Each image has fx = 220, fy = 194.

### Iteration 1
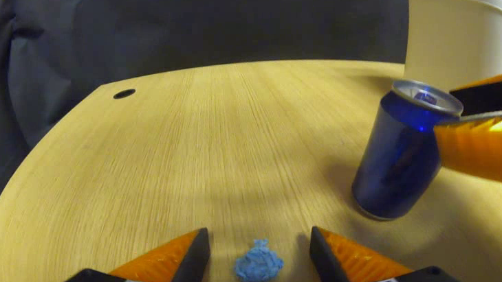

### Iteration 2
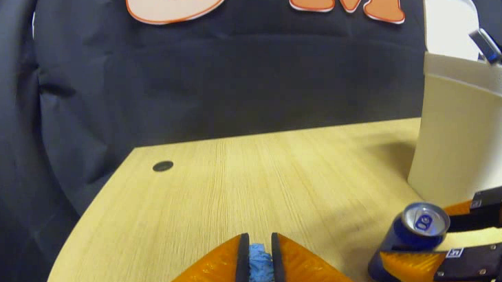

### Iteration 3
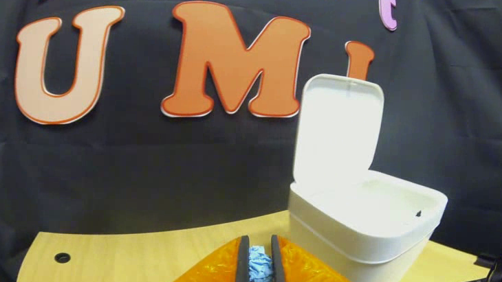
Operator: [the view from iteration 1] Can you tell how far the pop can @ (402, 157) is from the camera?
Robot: about 118mm
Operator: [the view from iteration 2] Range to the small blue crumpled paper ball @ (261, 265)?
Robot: about 113mm

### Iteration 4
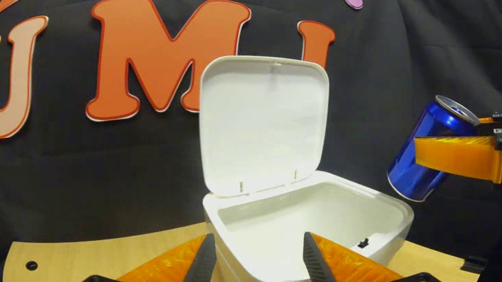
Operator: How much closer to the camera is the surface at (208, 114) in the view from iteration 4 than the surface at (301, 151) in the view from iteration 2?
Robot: 301mm
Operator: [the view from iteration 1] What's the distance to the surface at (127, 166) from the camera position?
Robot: about 230mm
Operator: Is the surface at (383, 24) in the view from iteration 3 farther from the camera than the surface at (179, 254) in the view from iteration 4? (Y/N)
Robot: Y
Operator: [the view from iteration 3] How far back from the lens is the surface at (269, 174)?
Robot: about 645mm
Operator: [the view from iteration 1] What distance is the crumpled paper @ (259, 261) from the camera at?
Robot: about 123mm
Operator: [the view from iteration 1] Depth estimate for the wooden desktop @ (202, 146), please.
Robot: about 257mm
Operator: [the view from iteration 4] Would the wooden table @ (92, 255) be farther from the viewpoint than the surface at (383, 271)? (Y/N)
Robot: Y
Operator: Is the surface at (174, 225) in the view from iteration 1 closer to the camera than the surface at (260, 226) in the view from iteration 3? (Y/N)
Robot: Y
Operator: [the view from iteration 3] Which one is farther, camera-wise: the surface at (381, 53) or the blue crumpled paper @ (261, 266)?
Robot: the surface at (381, 53)
